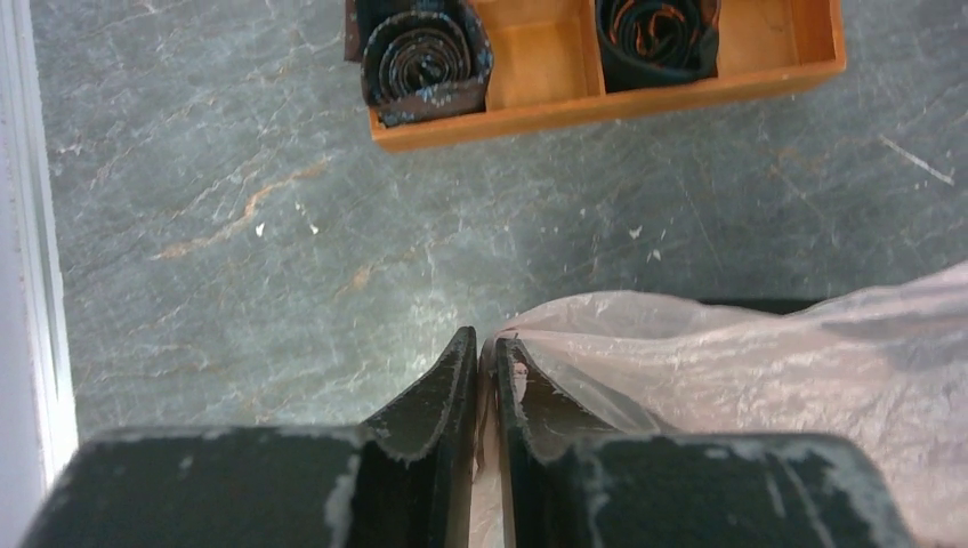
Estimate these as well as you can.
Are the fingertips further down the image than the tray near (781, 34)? yes
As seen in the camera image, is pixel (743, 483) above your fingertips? no
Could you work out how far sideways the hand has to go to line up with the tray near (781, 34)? 0.235m right
